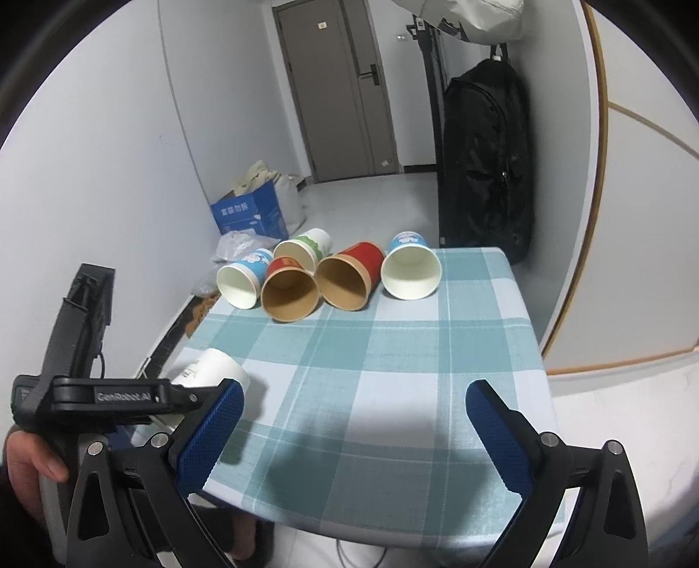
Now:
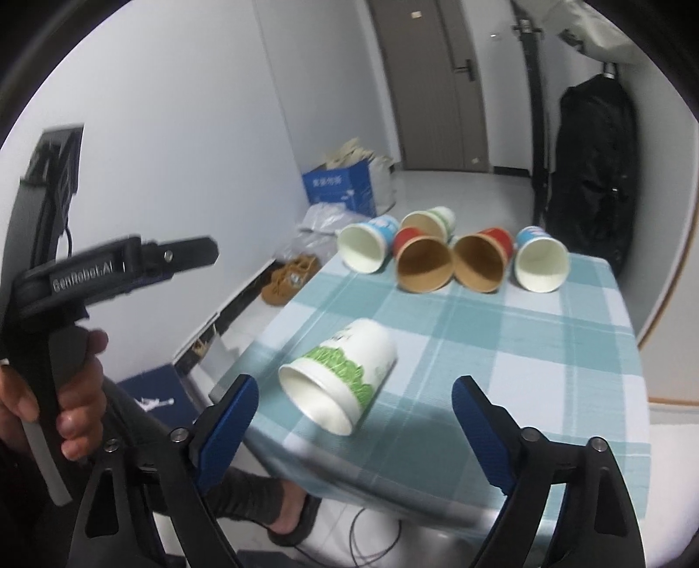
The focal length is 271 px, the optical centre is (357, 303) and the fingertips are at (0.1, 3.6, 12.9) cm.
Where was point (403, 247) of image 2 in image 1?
[265, 282]
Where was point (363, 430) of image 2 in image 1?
[243, 460]
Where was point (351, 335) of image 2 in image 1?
[197, 371]
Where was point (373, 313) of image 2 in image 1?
[249, 349]
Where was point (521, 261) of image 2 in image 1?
[391, 271]
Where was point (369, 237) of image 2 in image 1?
[242, 275]
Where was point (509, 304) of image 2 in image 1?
[379, 318]
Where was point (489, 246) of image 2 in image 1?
[349, 266]
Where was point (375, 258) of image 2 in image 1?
[252, 293]
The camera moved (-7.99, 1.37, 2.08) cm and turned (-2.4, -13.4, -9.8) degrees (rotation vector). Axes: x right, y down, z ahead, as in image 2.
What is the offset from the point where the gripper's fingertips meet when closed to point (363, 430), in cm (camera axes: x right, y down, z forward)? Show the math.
Match in image 1: (243, 460)
Lens distortion: too large to triangulate
Depth by eye ≈ 20.0 cm
Right of the camera ≈ 0.5 cm
Down from the camera ≈ 10.2 cm
From the fingertips = (right, down, depth) - fingertips = (0.5, 10.2, 20.0) - (0.1, 3.6, 12.9) = (0.4, 6.6, 7.1) cm
Is that point where the fingertips would close? no
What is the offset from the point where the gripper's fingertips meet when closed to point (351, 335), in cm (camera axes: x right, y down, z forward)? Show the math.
Match in image 1: (197, 371)
Lens distortion: too large to triangulate
Depth by eye ≈ 20.9 cm
Right of the camera = (x - centre x) × depth / focal length = (351 - 357) × 20.9 / 271 = -0.5 cm
Down from the camera = (y - centre y) × depth / focal length = (335 - 303) × 20.9 / 271 = 2.5 cm
From the fingertips = (right, down, depth) - fingertips = (-0.5, 2.5, 20.9) - (0.1, 3.6, 12.9) = (-0.6, -1.1, 8.0) cm
Is that point where the fingertips would close? no
